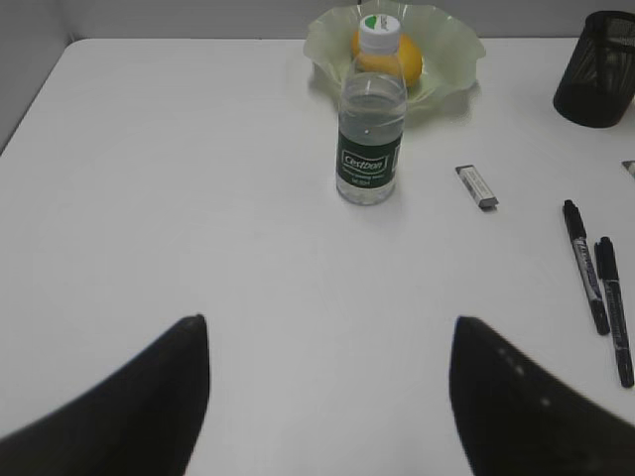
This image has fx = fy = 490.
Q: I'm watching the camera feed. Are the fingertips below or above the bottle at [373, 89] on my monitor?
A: below
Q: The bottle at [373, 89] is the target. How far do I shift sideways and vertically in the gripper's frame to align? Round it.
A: right: 4cm; up: 3cm
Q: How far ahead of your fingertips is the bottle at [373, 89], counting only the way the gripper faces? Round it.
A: 31cm
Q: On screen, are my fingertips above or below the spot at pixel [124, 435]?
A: above
